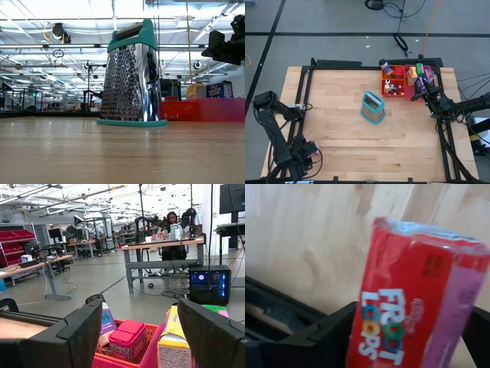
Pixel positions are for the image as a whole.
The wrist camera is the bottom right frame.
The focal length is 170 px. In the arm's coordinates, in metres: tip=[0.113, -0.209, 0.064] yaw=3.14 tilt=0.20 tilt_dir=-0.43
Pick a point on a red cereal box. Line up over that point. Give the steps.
Red cereal box: pixel (417, 294)
Going straight down, the gripper lands at: (406, 306)
Offset right in the picture ~ 0.008 m
Offset up in the picture ~ 0.024 m
Picture right, in the arm's axes = (cos(yaw), sin(yaw)) = (cos(3.14), sin(3.14)) = (-1.000, 0.002)
Picture up, in the arm's axes = (-sin(yaw), cos(yaw)) = (-0.002, -1.000)
Move = offset right * picture right + offset up * picture up = 0.008 * (-1.000, 0.002) + 0.024 * (-0.002, -1.000) = (-0.008, -0.024) m
Target = tip + move = (0.113, -0.209) + (-0.008, -0.024) = (0.105, -0.233) m
Length of the move = sqrt((-0.008)**2 + (-0.024)**2) = 0.025 m
Already lined up (within 0.02 m)? 0.025 >= 0.02, so no
